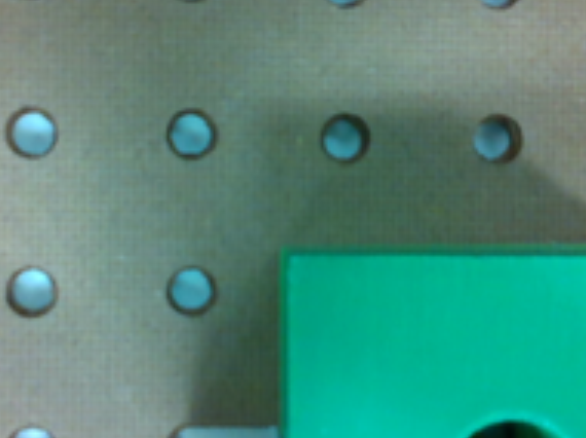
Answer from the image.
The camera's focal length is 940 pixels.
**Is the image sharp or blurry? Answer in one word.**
Blurry

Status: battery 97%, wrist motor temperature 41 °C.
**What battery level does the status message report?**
The status message reports a battery level of 97%.

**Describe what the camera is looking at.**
The view shows a grayish-brown board with rows of round holes, and pale blue shows through the holes. A bright green object with straight edges fills the lower right corner and has a dark round opening at the bottom of the frame. A soft shadow falls on the board around the green object.

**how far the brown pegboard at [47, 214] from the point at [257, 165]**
0.033 m

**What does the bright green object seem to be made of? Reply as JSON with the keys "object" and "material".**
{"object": "green object", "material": "probably plastic"}

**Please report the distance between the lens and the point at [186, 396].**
0.149 m

